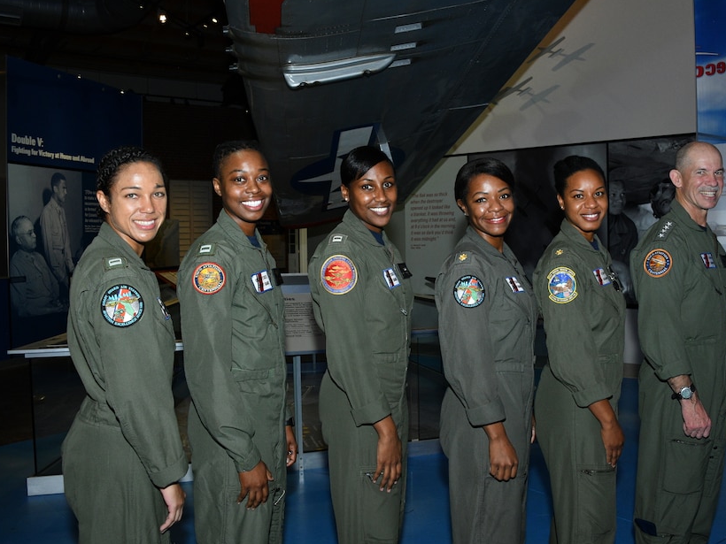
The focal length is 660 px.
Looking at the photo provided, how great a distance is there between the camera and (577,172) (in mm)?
2261

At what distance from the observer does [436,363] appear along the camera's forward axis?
4374 millimetres

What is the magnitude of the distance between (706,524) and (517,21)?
3.50 m

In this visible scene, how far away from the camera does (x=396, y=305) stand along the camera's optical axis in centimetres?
212

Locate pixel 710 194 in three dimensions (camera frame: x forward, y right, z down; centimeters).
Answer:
(235, 127, -28)

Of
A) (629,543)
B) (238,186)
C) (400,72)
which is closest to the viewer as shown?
(238,186)

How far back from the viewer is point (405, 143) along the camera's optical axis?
19.6 ft

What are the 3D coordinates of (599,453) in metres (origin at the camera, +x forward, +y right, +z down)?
(2.08, 0.76, 0.58)

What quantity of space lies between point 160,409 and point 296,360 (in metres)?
2.51

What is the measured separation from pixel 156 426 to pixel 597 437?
134 cm

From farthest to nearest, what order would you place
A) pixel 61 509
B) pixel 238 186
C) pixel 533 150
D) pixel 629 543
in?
pixel 533 150 > pixel 61 509 > pixel 629 543 > pixel 238 186

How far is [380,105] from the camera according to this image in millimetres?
5027

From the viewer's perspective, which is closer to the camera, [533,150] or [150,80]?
[533,150]

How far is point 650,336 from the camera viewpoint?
88.8 inches

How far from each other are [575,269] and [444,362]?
53 cm

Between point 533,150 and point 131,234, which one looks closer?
point 131,234

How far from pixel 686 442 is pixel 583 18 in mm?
4735

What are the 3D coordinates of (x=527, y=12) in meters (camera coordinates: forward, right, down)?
(4.53, 1.15, -1.81)

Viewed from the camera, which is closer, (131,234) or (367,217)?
(131,234)

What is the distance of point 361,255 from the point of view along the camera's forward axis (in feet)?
6.82

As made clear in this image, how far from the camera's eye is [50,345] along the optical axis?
373cm

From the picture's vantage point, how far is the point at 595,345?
6.90 feet

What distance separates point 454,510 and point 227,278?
1.01 meters
